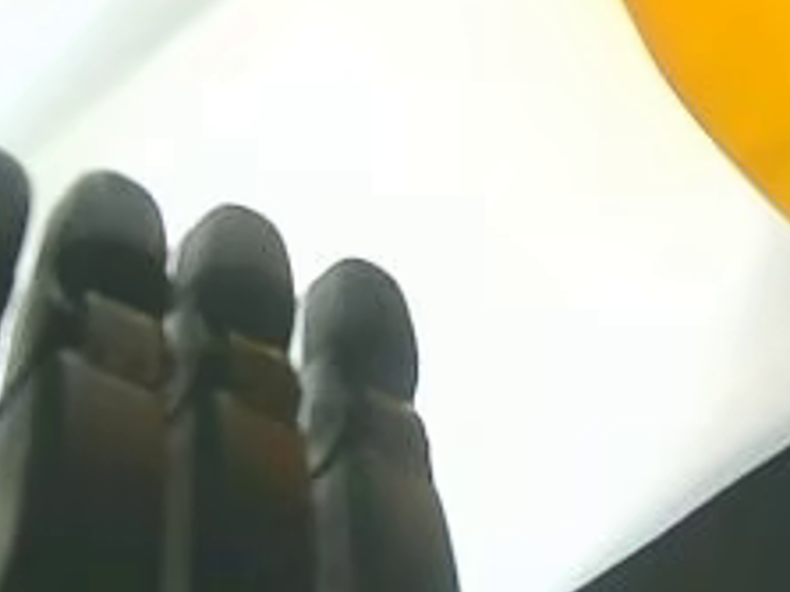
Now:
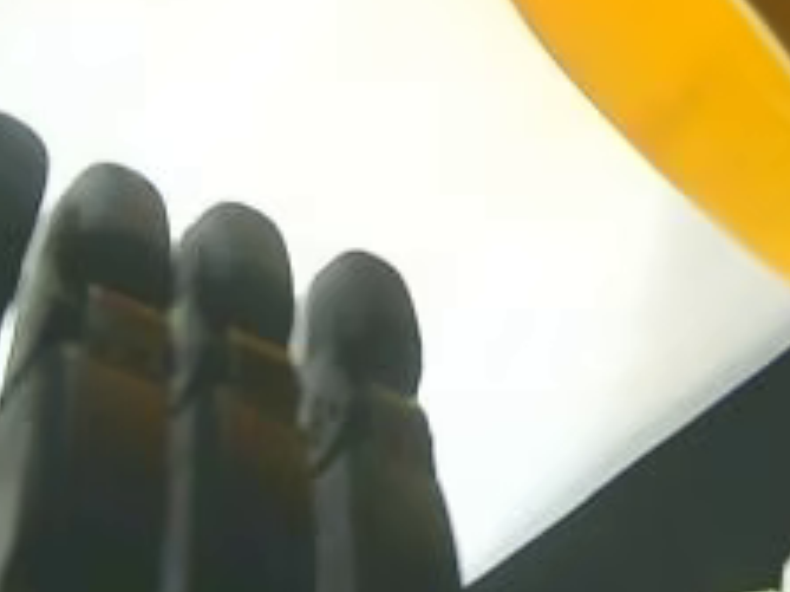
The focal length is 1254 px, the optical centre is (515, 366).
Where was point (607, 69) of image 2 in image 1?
[730, 102]
